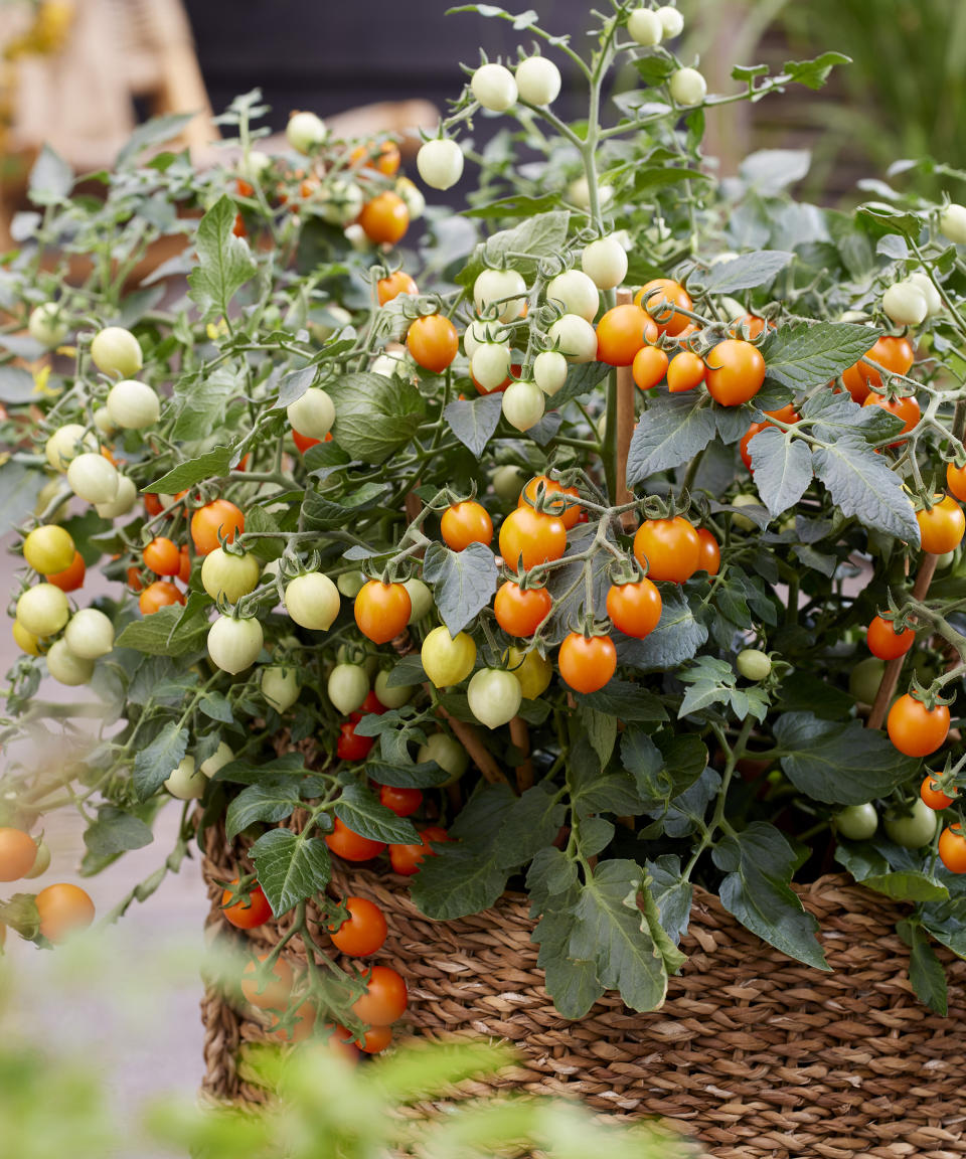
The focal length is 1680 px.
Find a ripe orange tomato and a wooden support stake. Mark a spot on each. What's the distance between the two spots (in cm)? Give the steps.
Ripe orange tomato: at (884, 358), depth ≈ 77.8 cm
Wooden support stake: at (900, 661), depth ≈ 79.7 cm
Offset across the image ≈ 14.2 cm
Depth offset = 79.7 − 77.8 = 1.9 cm
Straight-line distance = √(offset across the image² + depth offset²) = √(14.2² + 1.9²) = 14.3 cm
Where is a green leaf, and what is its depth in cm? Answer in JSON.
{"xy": [767, 891], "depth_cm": 76.1}
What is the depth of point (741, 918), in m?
0.755
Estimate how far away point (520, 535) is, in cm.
71.4
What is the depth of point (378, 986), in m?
0.805
